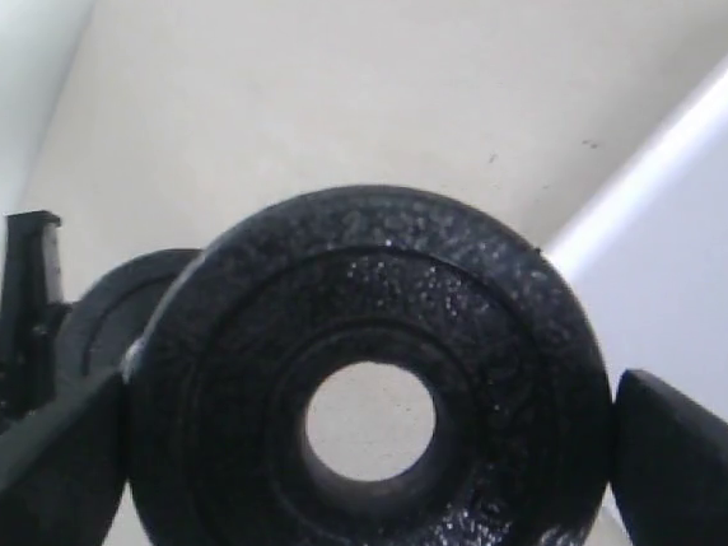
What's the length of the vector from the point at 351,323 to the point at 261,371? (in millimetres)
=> 15 mm
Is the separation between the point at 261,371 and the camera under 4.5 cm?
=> no
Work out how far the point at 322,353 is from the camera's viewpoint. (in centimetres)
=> 9.5 cm
